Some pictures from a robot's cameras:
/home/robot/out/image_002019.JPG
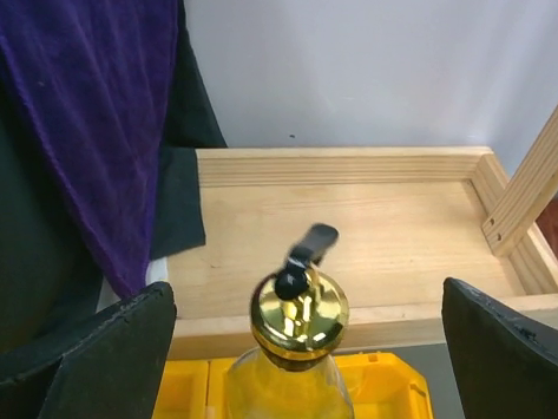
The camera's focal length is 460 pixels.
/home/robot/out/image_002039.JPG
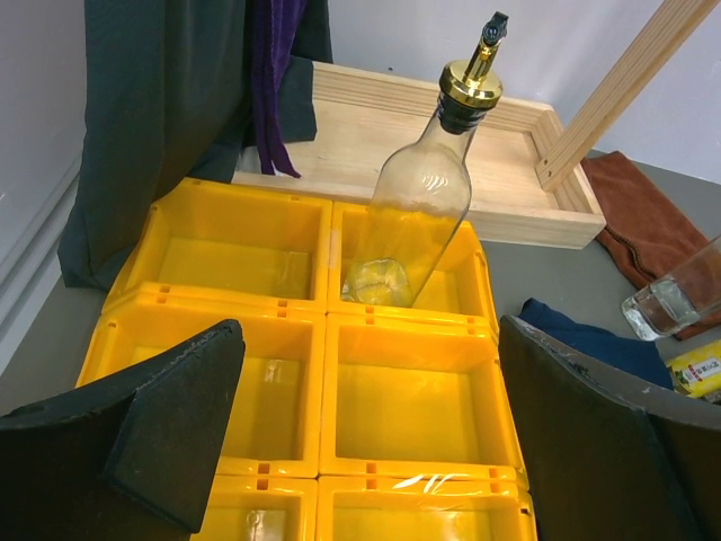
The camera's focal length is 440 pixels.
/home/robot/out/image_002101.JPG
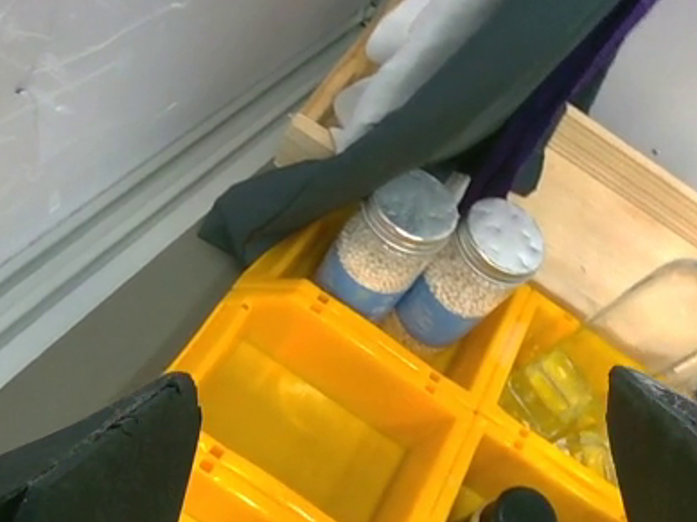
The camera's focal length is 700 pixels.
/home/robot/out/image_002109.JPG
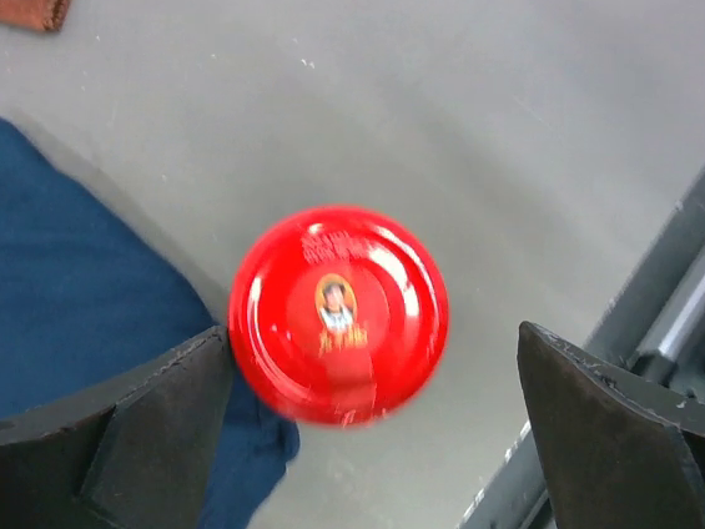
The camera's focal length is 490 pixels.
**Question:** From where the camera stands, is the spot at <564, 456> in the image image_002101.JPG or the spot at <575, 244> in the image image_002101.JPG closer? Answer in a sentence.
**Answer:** Comparing how far the spot at <564, 456> in the image image_002101.JPG and the spot at <575, 244> in the image image_002101.JPG are from the camera, the nearer is the spot at <564, 456> in the image image_002101.JPG.

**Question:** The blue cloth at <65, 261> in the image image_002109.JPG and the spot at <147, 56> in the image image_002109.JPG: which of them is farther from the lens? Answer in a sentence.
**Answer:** Given the blue cloth at <65, 261> in the image image_002109.JPG and the spot at <147, 56> in the image image_002109.JPG, the farther one from the lens is the spot at <147, 56> in the image image_002109.JPG.

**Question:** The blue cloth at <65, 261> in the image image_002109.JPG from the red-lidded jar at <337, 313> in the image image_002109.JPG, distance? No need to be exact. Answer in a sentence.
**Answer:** A straight line from the blue cloth at <65, 261> in the image image_002109.JPG to the red-lidded jar at <337, 313> in the image image_002109.JPG would be 0.17 m long.

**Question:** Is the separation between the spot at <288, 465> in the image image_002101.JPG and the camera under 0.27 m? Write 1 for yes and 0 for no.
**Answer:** 0

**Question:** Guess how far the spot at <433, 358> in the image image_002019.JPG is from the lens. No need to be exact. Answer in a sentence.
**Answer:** The spot at <433, 358> in the image image_002019.JPG sits 0.43 m from the camera.

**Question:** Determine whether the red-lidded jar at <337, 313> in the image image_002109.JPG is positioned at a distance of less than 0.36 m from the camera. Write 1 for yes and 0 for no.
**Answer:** 1

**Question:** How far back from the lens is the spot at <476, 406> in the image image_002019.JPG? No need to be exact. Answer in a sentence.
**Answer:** Seen from the camera, the spot at <476, 406> in the image image_002019.JPG lies at a depth of 0.11 m.

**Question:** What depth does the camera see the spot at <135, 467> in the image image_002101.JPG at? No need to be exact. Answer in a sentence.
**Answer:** The spot at <135, 467> in the image image_002101.JPG lies at roughly 0.12 m from the camera.

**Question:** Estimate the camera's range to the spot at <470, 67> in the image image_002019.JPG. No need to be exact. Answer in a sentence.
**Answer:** Looking through the camera, the spot at <470, 67> in the image image_002019.JPG is about 0.51 m away.

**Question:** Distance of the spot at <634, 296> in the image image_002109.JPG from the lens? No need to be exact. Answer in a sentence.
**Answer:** The spot at <634, 296> in the image image_002109.JPG has a depth from the camera of 0.30 m.

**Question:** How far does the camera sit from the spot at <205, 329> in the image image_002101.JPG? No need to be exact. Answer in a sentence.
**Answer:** Measured from the camera, the spot at <205, 329> in the image image_002101.JPG is 0.46 m away.

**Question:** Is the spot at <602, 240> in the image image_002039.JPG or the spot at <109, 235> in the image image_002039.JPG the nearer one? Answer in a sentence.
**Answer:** From the camera's viewpoint, the closer of the spot at <602, 240> in the image image_002039.JPG and the spot at <109, 235> in the image image_002039.JPG is the spot at <109, 235> in the image image_002039.JPG.

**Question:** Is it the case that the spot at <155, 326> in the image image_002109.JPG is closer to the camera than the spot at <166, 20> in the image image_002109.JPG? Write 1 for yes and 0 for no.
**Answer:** 1

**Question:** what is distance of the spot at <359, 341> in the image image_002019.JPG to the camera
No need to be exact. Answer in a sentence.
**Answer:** The spot at <359, 341> in the image image_002019.JPG sits 0.42 m from the camera.

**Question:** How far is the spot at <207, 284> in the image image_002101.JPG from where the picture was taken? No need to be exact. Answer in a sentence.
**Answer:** The depth of the spot at <207, 284> in the image image_002101.JPG is 0.52 m.

